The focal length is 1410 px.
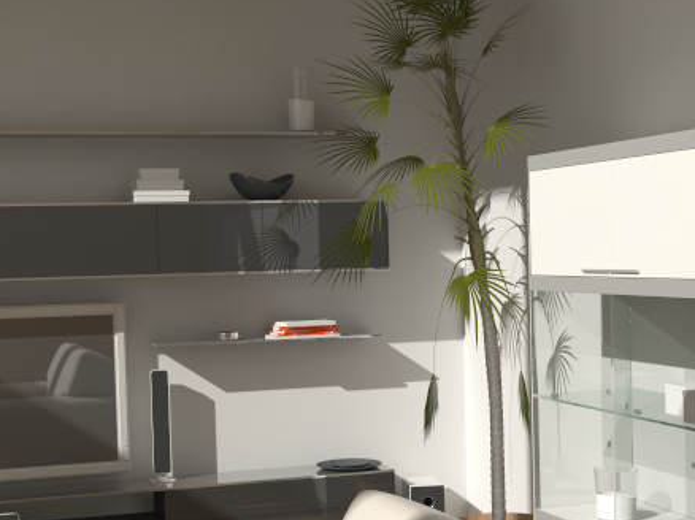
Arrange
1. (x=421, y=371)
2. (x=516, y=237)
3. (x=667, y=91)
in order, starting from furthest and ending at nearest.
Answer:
1. (x=421, y=371)
2. (x=516, y=237)
3. (x=667, y=91)

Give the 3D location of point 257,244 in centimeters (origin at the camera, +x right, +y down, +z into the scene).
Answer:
(-38, -6, 603)

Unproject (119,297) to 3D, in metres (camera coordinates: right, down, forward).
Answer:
(-0.99, 0.16, 6.16)

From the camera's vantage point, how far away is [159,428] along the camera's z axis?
19.9 ft

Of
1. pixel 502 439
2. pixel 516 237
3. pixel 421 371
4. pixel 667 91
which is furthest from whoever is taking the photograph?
pixel 421 371

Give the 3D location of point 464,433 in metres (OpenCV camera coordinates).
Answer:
(0.56, 0.83, 6.64)

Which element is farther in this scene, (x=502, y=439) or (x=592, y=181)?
(x=502, y=439)

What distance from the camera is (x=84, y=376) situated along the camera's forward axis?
19.8ft

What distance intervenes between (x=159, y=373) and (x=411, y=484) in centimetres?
124

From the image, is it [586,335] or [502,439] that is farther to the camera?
[502,439]

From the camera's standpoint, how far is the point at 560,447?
5010 mm

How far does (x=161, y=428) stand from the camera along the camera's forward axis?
6.08 metres

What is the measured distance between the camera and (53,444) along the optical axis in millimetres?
5982

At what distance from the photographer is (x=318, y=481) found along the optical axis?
611 cm

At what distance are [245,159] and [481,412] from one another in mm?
1582

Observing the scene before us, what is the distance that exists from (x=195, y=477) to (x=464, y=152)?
187 centimetres

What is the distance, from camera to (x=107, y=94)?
614 centimetres

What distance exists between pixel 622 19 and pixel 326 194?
1.81 m

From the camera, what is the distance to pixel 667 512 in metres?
4.46

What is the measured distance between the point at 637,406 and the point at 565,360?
61 cm

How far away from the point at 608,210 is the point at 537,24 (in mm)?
1608

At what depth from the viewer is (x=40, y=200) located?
606 cm
